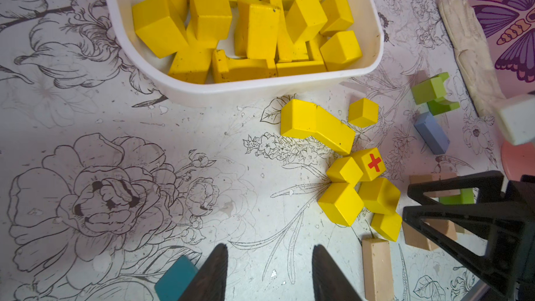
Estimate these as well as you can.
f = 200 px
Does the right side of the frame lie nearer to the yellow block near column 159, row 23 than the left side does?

no

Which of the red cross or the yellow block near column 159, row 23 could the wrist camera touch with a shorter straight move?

the yellow block

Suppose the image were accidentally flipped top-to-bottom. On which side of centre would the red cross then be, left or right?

right

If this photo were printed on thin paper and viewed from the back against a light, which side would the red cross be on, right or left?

left

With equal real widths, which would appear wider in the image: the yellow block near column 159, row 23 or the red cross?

the yellow block

